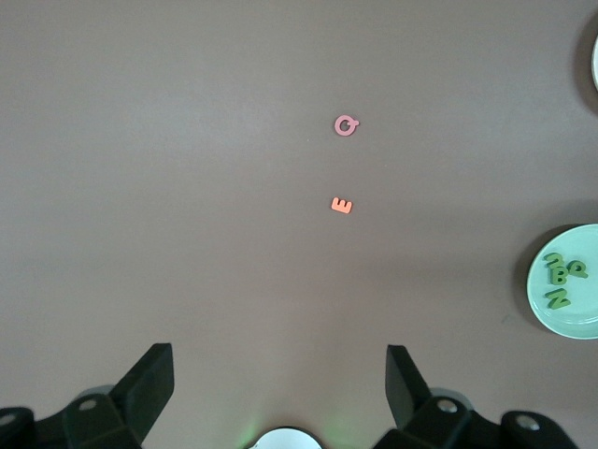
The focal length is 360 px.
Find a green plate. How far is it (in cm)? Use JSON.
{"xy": [570, 313], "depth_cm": 62.5}
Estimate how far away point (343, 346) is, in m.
0.67
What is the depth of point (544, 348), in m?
0.65
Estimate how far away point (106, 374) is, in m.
0.72
